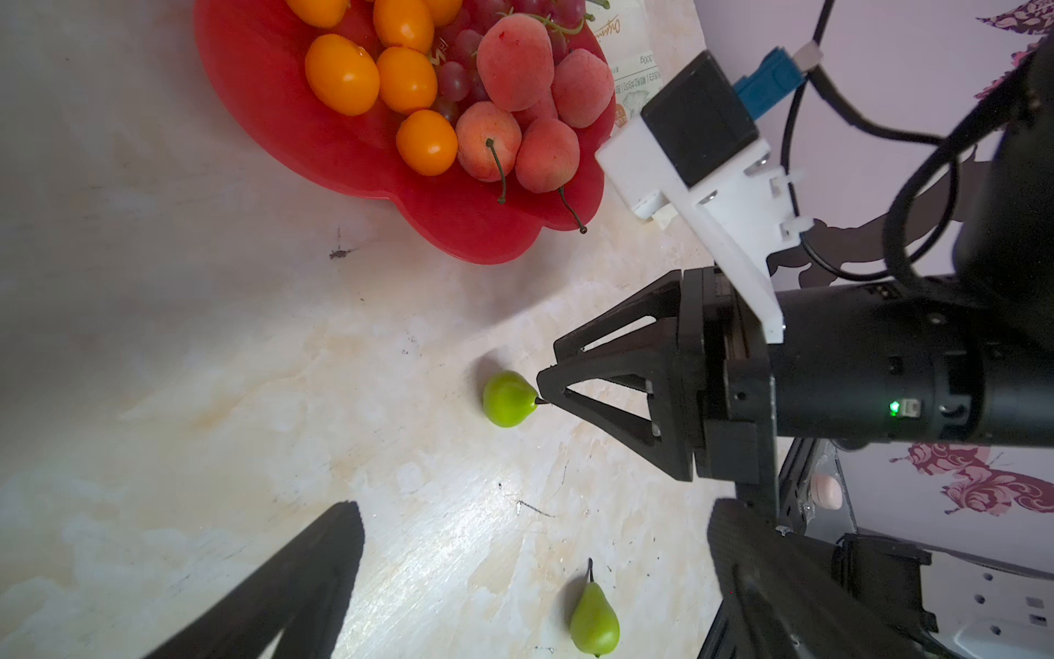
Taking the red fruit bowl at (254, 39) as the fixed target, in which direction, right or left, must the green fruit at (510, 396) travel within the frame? left
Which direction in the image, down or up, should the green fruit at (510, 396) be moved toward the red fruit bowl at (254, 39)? up
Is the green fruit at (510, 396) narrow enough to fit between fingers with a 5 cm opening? yes
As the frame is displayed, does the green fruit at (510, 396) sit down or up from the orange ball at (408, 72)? down
